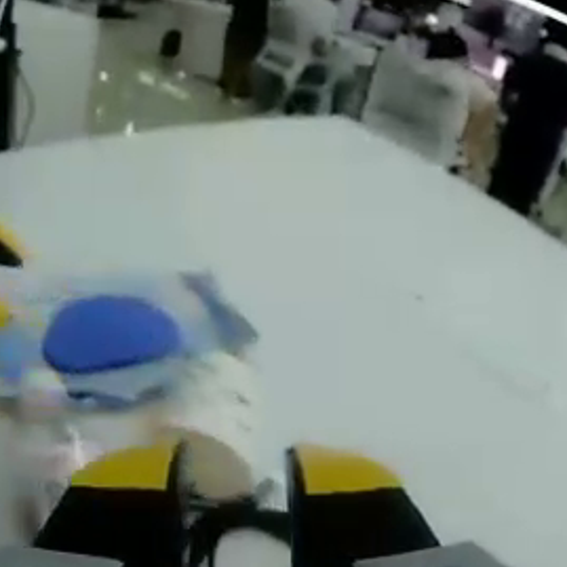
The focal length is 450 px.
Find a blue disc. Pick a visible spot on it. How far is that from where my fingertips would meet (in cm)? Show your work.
Where the fingertips would meet: at (270, 433), depth ≈ 12.8 cm
Blue disc: at (104, 331), depth ≈ 34.6 cm
Ahead = object depth - fingertip depth = 34.6 - 12.8 = 21.8 cm
Right of the fingertips ≈ -11.5 cm
Down from the fingertips ≈ 1.0 cm
Straight-line distance = √(ahead² + right² + down²) = √(21.8² + (-11.5)² + 1.0²) = 24.7 cm
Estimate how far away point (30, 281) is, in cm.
38.6
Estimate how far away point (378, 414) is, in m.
0.347
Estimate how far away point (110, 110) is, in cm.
309.1
